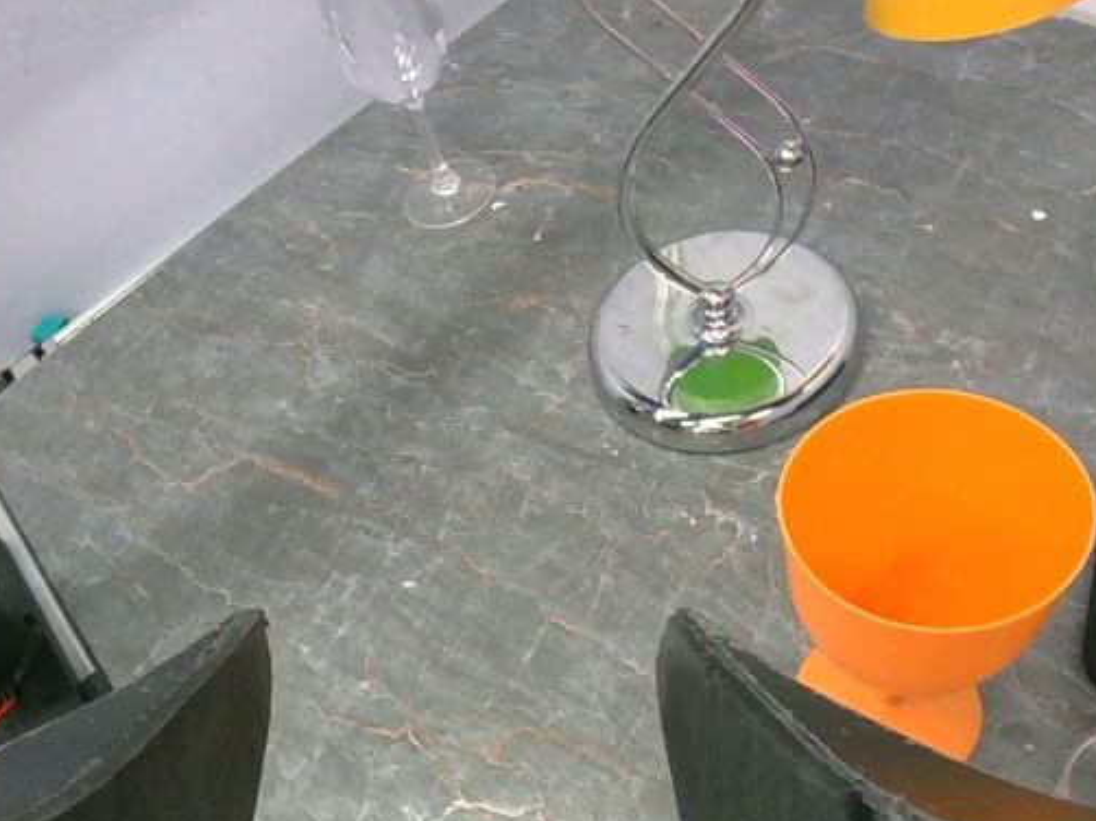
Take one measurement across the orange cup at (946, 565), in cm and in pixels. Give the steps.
Physical size ≈ 8.1 cm
Edges: (780, 478), (1047, 618)
Size in pixels = √((1047 − 780)² + (618 − 478)²) = 301 px
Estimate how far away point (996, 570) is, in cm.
32.3
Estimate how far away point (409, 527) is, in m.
0.526
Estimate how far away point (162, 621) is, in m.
0.540
